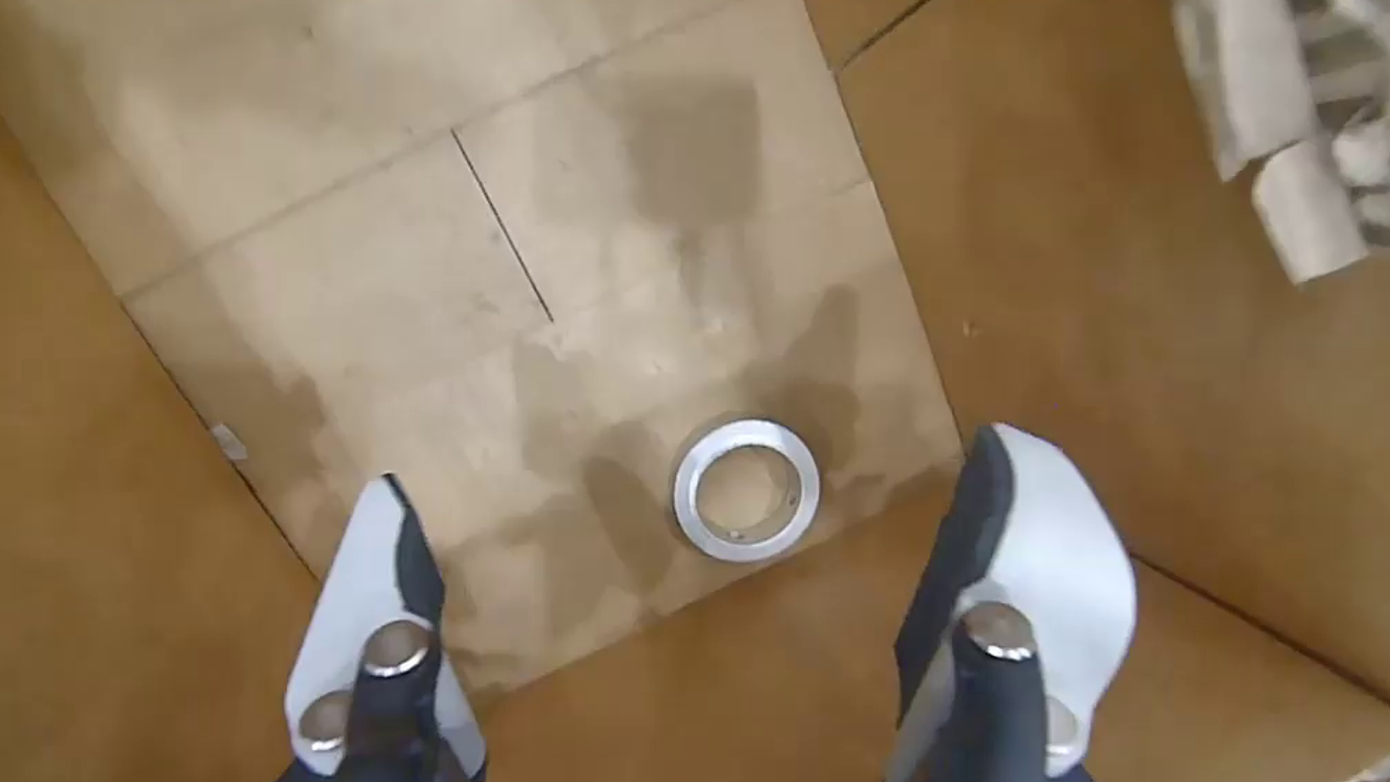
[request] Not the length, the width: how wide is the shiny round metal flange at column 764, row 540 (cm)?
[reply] roughly 5.1 cm
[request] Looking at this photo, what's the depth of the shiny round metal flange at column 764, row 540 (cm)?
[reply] roughly 24.0 cm
